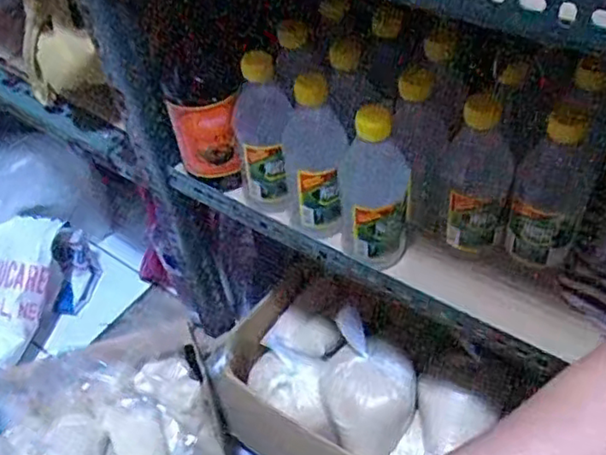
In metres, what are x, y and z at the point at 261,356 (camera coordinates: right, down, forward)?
(-0.056, 0.172, 0.845)

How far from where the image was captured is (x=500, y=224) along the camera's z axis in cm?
56.9

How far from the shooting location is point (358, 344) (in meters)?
0.771

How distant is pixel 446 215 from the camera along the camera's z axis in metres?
0.589

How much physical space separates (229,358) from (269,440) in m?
0.117

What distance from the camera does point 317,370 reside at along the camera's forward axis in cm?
81.8

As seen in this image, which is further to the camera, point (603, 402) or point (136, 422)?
point (136, 422)

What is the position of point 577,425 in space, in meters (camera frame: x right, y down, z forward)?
(0.148, 0.106, 0.336)

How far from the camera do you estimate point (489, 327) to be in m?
0.550

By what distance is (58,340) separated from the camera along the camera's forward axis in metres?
1.083

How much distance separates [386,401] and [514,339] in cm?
23.8

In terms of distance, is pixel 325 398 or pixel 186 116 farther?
pixel 325 398

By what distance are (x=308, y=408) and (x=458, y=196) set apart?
0.363m

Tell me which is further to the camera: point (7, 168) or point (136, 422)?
point (7, 168)

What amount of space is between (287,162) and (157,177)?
0.673 ft

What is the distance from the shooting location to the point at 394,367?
762 millimetres

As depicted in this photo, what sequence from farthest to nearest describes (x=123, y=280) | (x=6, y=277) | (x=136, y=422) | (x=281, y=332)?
(x=123, y=280), (x=6, y=277), (x=281, y=332), (x=136, y=422)

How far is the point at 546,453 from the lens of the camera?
1.079 feet

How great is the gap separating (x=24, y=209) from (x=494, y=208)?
80.0 centimetres

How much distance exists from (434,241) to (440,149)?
0.103 metres

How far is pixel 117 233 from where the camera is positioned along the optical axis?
1.190 m

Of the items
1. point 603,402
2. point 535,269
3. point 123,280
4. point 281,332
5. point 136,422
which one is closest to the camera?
point 603,402

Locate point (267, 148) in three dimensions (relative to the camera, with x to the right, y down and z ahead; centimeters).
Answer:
(-3.4, -7.7, 61.4)
